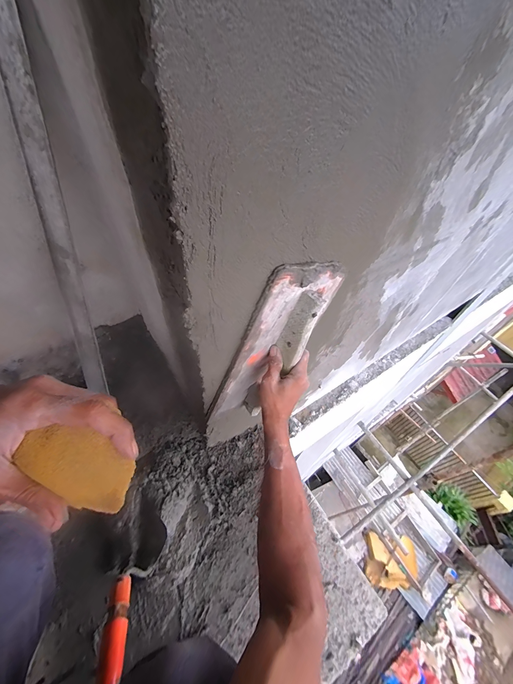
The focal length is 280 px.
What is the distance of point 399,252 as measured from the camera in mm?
494

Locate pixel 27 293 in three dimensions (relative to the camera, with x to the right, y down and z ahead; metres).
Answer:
(-0.514, -0.109, 0.636)

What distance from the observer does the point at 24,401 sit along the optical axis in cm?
18.1

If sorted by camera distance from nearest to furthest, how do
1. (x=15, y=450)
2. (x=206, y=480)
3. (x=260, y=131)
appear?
(x=15, y=450) < (x=260, y=131) < (x=206, y=480)

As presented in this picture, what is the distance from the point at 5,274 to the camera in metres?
0.59

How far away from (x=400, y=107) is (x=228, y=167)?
0.611ft

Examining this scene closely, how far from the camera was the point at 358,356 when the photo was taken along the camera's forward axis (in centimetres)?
86.6

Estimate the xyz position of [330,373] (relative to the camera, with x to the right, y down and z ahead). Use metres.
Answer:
(0.212, 0.091, 0.816)

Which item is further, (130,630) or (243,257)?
(130,630)

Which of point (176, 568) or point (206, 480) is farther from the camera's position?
point (206, 480)

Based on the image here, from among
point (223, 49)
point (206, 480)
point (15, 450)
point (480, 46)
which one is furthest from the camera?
point (206, 480)

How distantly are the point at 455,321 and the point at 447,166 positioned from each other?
141.8 cm

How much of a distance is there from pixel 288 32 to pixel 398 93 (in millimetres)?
136

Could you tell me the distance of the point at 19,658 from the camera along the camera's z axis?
1.019 ft

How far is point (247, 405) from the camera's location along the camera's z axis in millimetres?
541

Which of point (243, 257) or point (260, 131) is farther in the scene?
point (243, 257)

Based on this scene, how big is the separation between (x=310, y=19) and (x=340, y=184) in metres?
0.13

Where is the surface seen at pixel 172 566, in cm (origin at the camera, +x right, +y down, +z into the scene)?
(-16.3, 43.5, 54.9)

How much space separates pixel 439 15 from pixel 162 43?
23.1 centimetres

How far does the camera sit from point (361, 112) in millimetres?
245

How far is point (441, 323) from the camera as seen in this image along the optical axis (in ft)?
5.02

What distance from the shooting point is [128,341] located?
0.81 meters

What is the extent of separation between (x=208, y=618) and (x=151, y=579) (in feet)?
0.42
